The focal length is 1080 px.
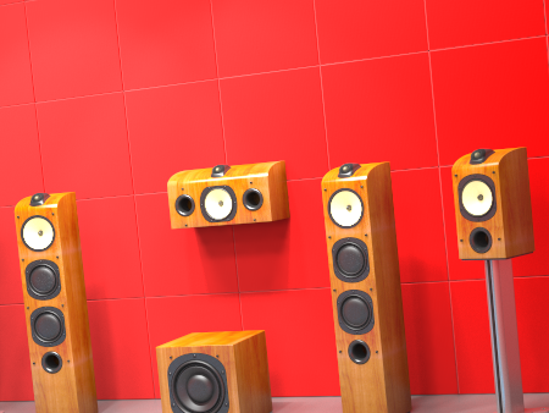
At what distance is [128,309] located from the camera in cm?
529

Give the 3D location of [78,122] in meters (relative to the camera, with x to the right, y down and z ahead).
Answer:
(-0.96, -0.41, 5.32)

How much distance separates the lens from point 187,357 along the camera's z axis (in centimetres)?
450

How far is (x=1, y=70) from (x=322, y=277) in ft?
6.43

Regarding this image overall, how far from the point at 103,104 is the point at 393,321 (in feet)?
6.10

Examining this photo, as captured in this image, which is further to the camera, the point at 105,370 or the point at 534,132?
the point at 105,370

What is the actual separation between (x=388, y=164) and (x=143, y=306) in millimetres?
1532

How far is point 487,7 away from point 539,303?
1.27 metres

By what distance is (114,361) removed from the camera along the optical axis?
5337mm

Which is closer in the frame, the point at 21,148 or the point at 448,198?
the point at 448,198

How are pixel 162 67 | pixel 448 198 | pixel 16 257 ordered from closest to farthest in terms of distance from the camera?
pixel 448 198
pixel 162 67
pixel 16 257

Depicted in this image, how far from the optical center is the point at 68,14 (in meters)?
5.30

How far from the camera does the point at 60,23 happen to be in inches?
210

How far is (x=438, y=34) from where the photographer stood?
465 centimetres

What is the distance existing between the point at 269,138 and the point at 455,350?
1269 mm

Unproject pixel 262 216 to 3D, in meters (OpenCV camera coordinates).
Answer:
(-0.05, 0.05, 4.75)

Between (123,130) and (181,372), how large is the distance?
132cm

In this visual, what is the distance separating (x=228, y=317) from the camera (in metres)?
5.09

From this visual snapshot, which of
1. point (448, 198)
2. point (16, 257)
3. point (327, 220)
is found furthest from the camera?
point (16, 257)

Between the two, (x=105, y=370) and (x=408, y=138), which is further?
(x=105, y=370)

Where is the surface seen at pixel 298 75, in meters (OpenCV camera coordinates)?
(0.11, -0.59, 4.89)

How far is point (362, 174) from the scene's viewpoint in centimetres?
427

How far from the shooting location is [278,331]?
5.01m
